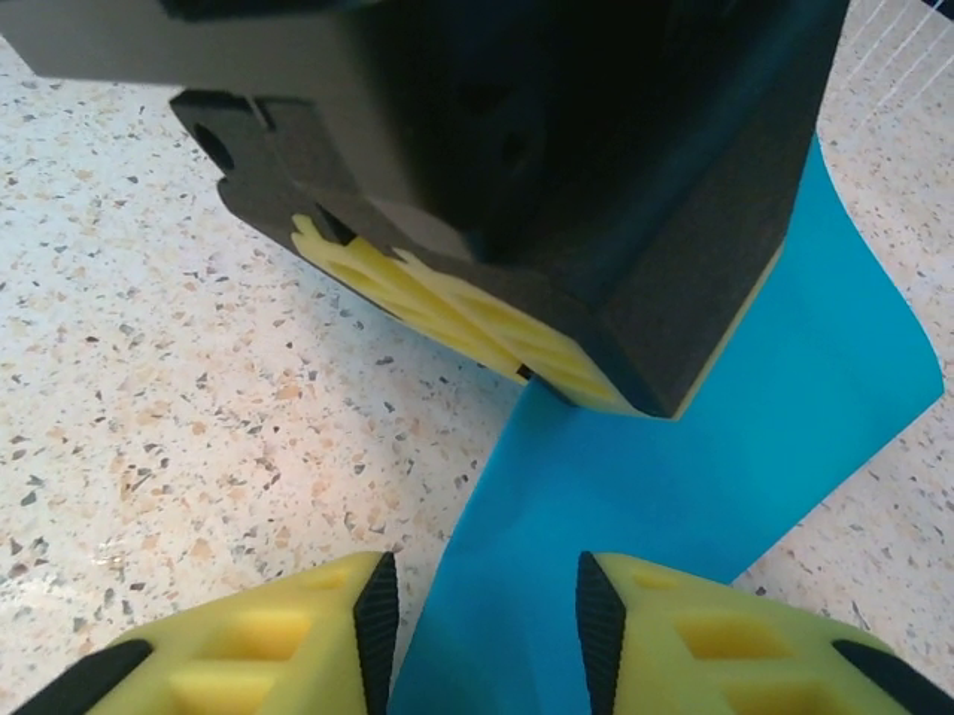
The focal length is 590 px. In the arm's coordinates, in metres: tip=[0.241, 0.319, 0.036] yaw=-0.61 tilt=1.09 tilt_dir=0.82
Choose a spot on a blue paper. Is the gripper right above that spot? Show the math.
Blue paper: pixel (826, 368)
Spot straight below the gripper: (460, 607)
Error right in the picture ≈ 0.099 m
Error up in the picture ≈ 0.066 m
Picture right, in the arm's axes = (cos(yaw), sin(yaw)) = (cos(-0.61), sin(-0.61)) = (0.820, -0.573)
Picture up, in the arm's axes = (-sin(yaw), cos(yaw)) = (0.573, 0.820)
Move = error right × picture right + error up × picture up = 0.099 × (0.820, -0.573) + 0.066 × (0.573, 0.820) = (0.119, -0.003) m
Goal = tip + move = (0.241, 0.319) + (0.119, -0.003) = (0.360, 0.316) m
Distance to move = √(0.119² + (-0.003)²) = 0.119 m
Lined up (within 0.02 m)? 0.119 ≥ 0.02, so no
